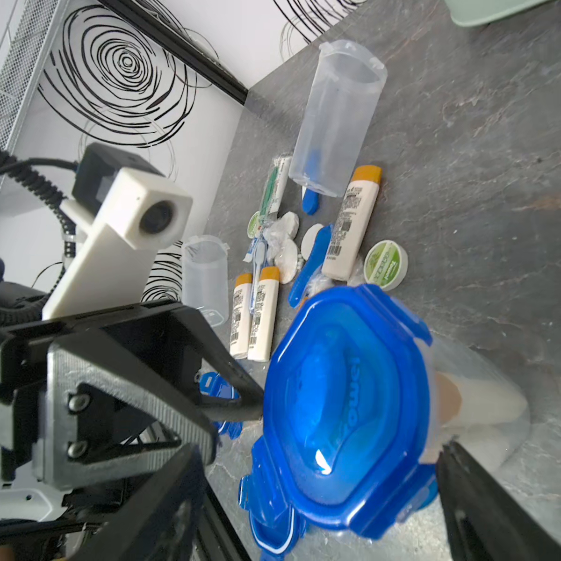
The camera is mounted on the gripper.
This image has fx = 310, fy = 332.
[request] What's the empty jar @ (335,117)'s width, in cm? Use a full sentence.
[reply] The width across the empty jar @ (335,117) works out to 7.8 centimeters.
[request] Between the green round tin @ (386,264) and the empty jar @ (335,117), which is at greater depth? Use a full sentence.
[reply] Checking the green round tin @ (386,264) against the empty jar @ (335,117), the farther from the camera turns out to be the empty jar.
